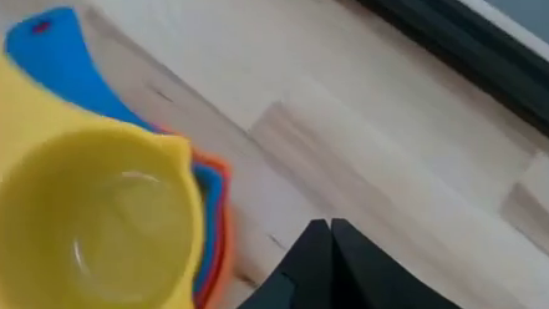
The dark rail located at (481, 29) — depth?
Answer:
19.4 cm.
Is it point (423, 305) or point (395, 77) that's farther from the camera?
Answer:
Point (395, 77).
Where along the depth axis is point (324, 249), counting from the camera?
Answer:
8.4 cm.
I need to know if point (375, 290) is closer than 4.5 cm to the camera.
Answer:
Nope.
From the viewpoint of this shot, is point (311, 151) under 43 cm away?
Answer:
Yep.
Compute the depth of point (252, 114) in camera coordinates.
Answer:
20.3 cm.
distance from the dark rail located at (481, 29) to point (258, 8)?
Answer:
11.3 cm.
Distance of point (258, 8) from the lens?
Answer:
22.0 cm.
